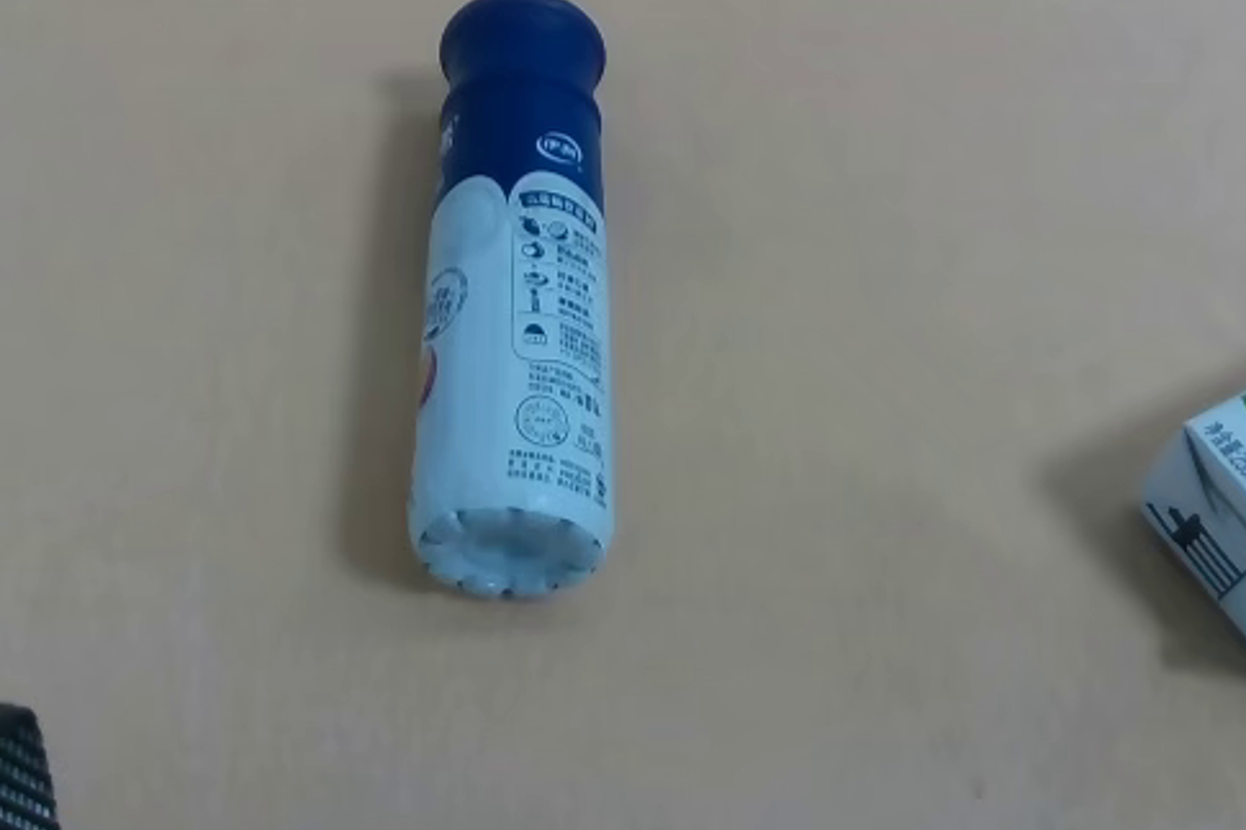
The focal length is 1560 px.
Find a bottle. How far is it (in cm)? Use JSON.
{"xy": [512, 456], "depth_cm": 36.0}
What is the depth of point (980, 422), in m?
0.435
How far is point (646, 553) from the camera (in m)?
0.404
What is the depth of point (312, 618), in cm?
38.8
